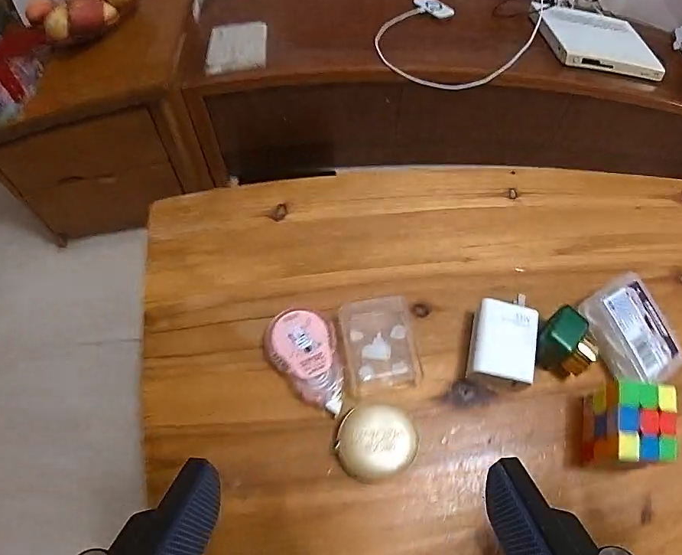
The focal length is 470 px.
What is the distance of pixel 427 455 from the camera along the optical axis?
0.291 metres

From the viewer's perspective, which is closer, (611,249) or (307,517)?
(307,517)

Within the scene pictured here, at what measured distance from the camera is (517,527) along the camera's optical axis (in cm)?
8.3

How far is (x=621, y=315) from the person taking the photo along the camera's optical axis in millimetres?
305

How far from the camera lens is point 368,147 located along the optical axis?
1111 mm

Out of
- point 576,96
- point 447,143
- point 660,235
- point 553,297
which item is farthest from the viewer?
point 447,143

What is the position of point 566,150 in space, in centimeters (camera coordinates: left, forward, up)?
(-59.1, 111.8, 35.4)

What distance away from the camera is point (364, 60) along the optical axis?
2.916ft

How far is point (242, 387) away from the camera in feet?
1.020

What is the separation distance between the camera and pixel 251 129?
1.024 metres

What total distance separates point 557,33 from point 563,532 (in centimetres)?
114.7

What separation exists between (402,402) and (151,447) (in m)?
0.177

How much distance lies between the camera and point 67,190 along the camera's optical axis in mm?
920

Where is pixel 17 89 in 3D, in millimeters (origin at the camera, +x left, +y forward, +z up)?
(600, 683, 379)

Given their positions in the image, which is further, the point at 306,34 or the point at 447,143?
the point at 447,143

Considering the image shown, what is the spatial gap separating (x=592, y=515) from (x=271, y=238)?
0.319 metres

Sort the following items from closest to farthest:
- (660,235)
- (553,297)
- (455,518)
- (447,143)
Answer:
(455,518)
(553,297)
(660,235)
(447,143)

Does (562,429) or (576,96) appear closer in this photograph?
(562,429)

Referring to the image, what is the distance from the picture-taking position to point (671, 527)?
0.854ft

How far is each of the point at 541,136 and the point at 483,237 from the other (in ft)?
2.860

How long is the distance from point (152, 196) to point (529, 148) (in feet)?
3.044

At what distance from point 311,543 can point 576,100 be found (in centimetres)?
106.1

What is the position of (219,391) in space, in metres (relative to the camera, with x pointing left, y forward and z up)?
(0.084, 0.309, -0.077)
